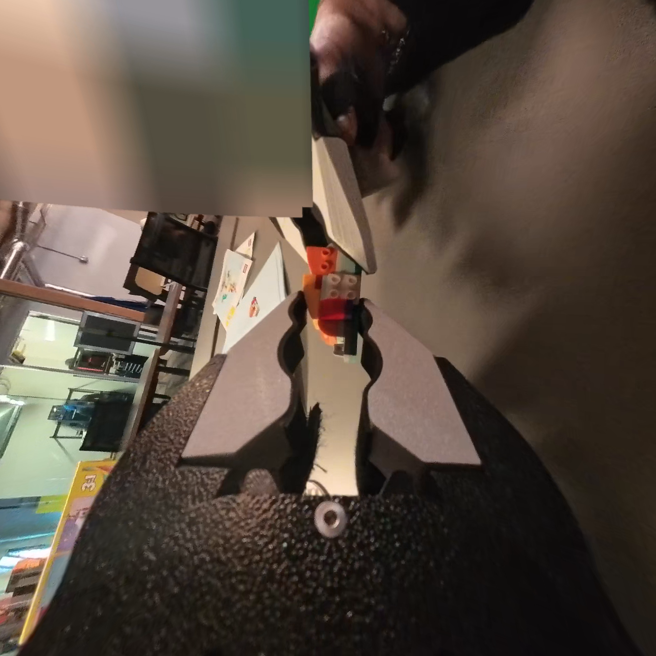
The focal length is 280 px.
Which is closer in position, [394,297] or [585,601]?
[585,601]

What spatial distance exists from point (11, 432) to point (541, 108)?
6.833 meters

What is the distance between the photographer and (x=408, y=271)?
0.577 ft

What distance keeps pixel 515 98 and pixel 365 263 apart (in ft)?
0.402

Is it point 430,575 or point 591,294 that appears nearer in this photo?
point 430,575

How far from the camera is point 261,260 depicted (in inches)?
16.76

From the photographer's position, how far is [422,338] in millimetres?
155

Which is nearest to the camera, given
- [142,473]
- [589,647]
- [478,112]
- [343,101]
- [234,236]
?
[589,647]

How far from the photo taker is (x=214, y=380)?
84mm

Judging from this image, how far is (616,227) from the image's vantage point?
0.329 ft

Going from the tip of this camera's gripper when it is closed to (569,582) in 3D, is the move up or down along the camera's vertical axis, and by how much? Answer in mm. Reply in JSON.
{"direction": "down", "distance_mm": 57}

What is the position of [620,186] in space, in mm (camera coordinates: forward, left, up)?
(102, -109, 53)

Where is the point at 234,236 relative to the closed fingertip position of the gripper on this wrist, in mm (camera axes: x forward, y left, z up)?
(479, 215, 195)

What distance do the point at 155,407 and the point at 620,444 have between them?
3.210 meters

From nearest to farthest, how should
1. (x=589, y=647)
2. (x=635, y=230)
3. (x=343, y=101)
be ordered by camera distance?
(x=589, y=647) < (x=635, y=230) < (x=343, y=101)

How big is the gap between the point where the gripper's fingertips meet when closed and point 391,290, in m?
0.054

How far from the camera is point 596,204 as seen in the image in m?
0.106

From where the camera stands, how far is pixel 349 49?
0.162m

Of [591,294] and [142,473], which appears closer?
[142,473]

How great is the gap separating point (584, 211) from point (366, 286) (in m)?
0.121

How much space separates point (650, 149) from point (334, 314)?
5.06 inches

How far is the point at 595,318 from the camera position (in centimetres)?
9.9

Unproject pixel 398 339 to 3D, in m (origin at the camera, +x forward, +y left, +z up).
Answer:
(0.103, -0.026, -0.004)

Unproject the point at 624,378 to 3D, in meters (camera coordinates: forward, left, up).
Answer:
(0.089, -0.096, -0.016)

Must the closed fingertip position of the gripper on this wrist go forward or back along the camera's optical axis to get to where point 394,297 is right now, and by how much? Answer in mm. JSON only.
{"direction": "forward", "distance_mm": 28}

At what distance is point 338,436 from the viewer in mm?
190

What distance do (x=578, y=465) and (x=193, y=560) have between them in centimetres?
11.7
